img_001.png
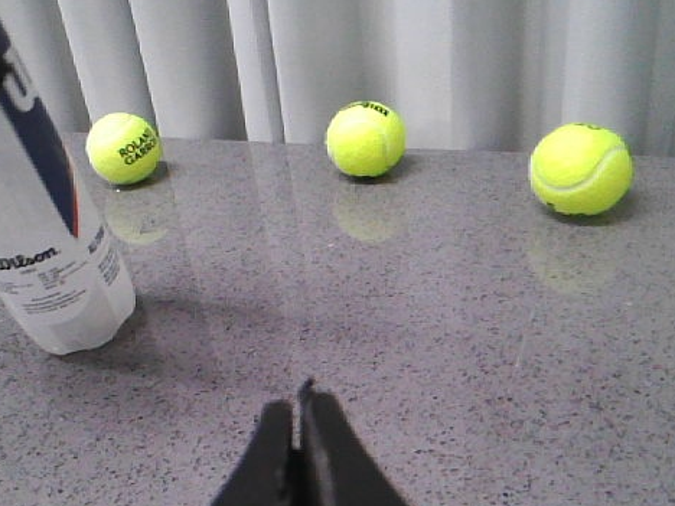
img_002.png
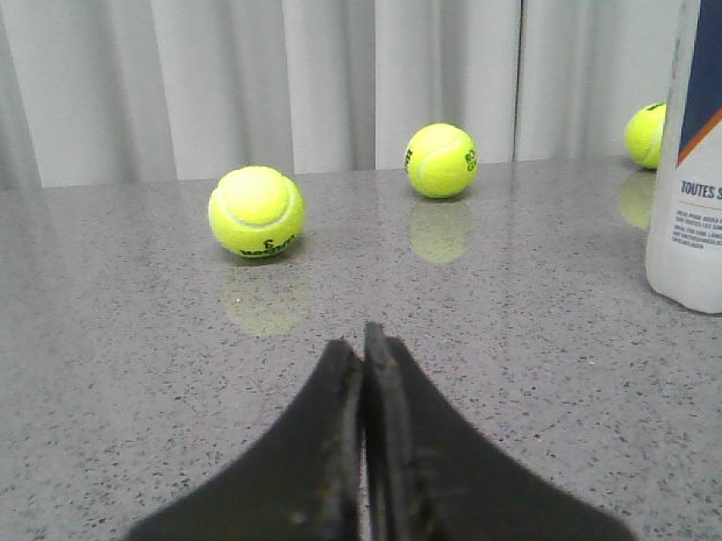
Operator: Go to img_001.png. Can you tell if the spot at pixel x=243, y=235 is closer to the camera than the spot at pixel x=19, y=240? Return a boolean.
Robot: false
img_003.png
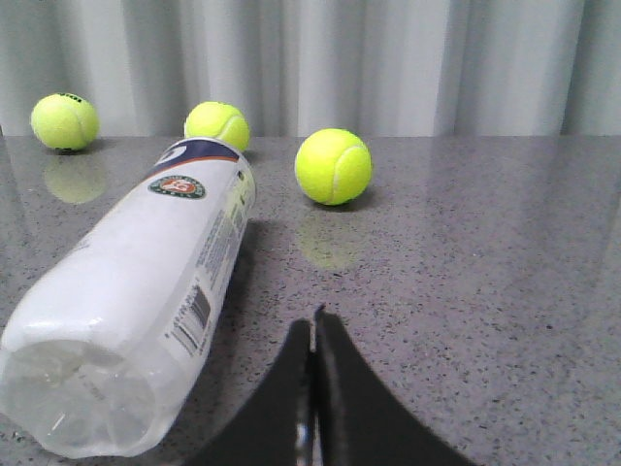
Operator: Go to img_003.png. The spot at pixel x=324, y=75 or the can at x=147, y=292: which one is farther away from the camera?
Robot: spot at pixel x=324, y=75
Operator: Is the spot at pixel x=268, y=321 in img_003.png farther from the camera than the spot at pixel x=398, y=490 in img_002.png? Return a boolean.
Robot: true
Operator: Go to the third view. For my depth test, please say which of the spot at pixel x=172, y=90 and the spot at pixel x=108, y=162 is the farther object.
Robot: spot at pixel x=172, y=90
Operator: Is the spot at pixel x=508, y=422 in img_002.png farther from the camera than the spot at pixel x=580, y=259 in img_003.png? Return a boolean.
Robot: false
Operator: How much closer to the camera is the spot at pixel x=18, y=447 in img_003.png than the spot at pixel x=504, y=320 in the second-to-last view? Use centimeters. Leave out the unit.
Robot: 12.4
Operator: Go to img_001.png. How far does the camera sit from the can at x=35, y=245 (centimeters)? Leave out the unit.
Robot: 38.4
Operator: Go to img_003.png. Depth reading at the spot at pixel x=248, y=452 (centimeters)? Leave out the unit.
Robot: 6.4
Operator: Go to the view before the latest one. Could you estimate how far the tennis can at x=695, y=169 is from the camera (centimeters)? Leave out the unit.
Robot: 28.3
